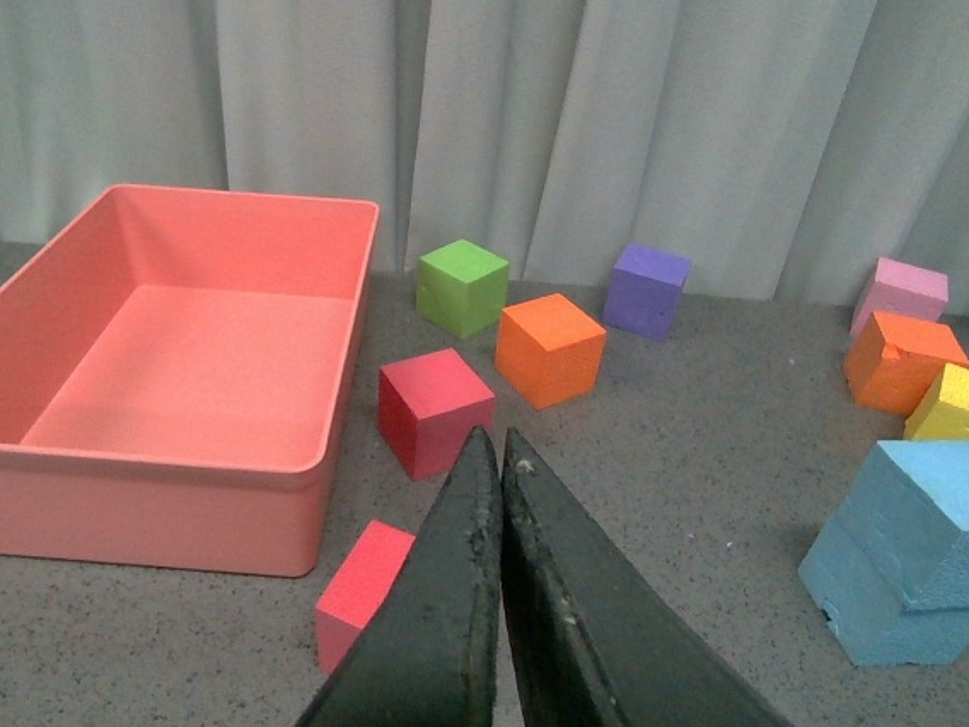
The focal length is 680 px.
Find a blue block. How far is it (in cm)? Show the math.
Location: (903, 512)
Endpoints: (902, 441), (902, 591)
Size in pixels = 591 - 441 = 150 px
Real size ~ 7.6 cm
Depth = focal length * real size / size in pixels = 680 * 7.6 / 150 = 34.5 cm
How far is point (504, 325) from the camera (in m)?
0.557
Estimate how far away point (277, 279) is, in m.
0.656
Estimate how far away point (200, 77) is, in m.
0.650
